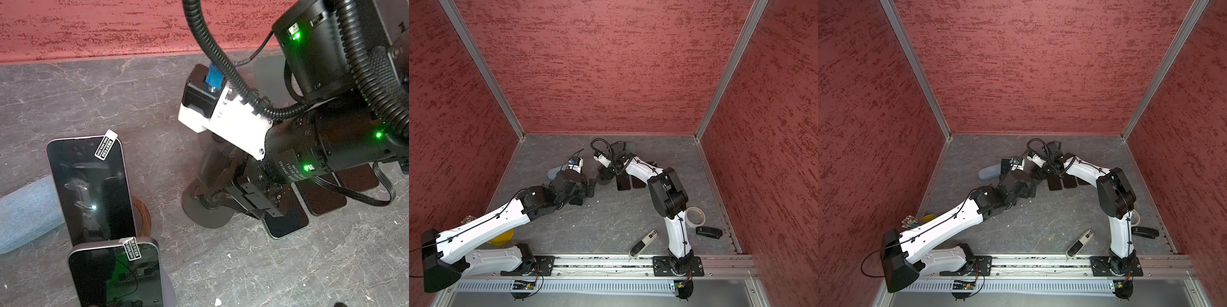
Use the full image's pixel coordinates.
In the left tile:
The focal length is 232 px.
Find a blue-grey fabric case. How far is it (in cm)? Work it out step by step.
Position in the image: (13, 220)
Edges: (4, 195), (28, 242)
Apparent span = sqrt((28 - 4)^2 + (242 - 195)^2) = 53 px
Real span: about 6.4 cm
Distance = focal length * real span / apparent span = 232 * 6.4 / 53 = 28.0 cm
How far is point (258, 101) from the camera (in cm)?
19.2
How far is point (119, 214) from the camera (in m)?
0.267
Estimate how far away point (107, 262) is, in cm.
19.0
